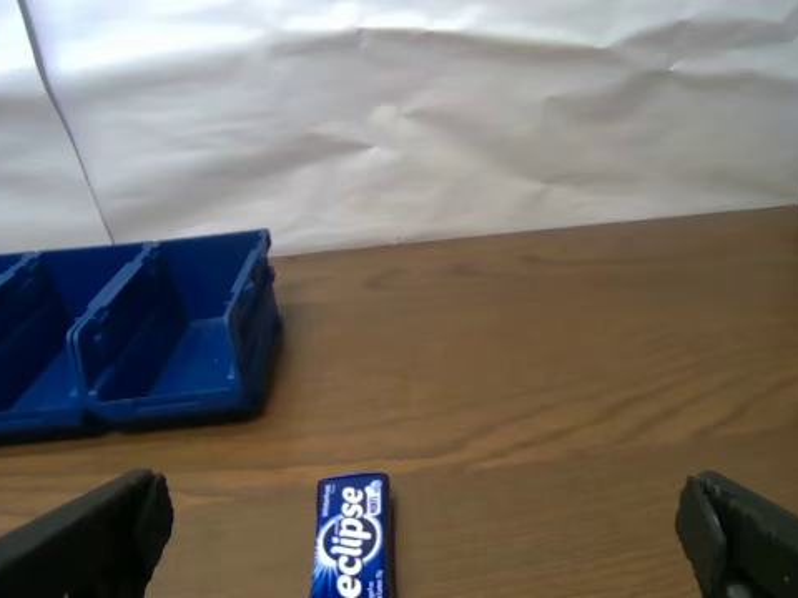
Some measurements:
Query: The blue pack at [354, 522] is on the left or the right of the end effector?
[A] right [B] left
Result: B
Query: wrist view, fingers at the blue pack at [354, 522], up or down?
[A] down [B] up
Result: A
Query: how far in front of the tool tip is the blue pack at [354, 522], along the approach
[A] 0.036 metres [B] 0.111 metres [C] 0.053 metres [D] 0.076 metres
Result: B
